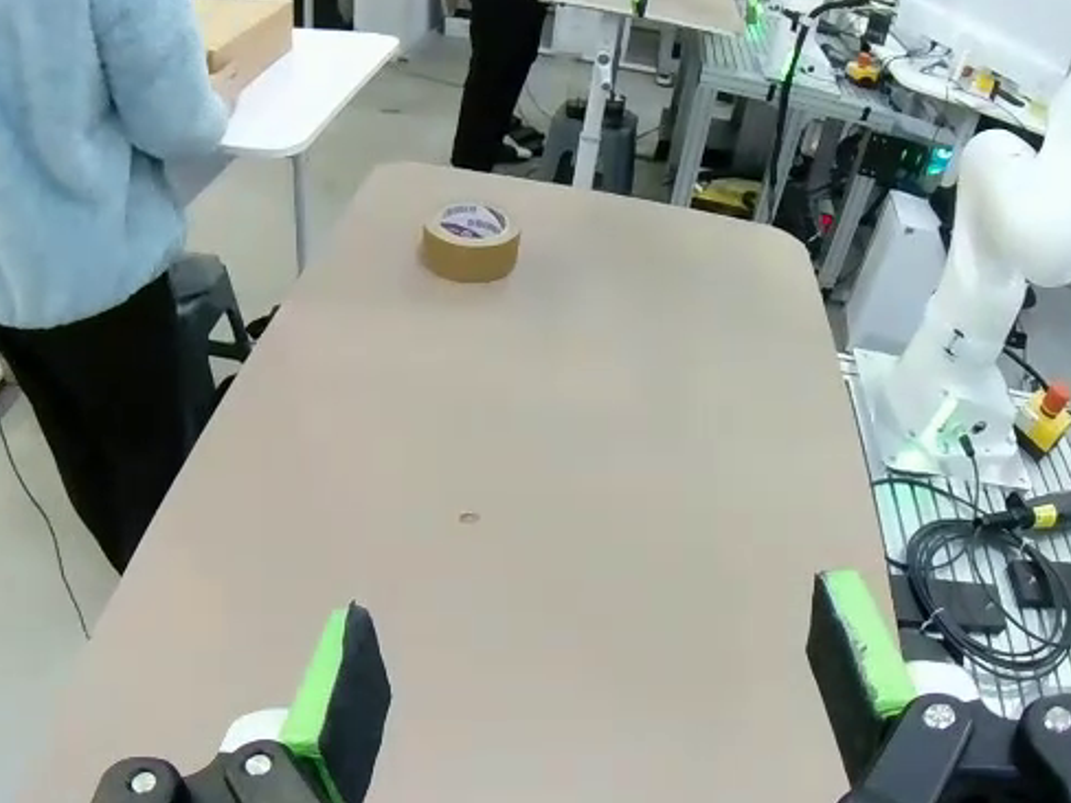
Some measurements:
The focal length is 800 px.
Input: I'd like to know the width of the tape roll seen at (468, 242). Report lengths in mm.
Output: 108 mm
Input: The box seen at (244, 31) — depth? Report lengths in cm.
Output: 120.1 cm
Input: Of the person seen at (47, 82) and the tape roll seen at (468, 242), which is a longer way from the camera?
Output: the tape roll
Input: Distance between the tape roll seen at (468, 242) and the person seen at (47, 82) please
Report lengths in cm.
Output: 47.4 cm
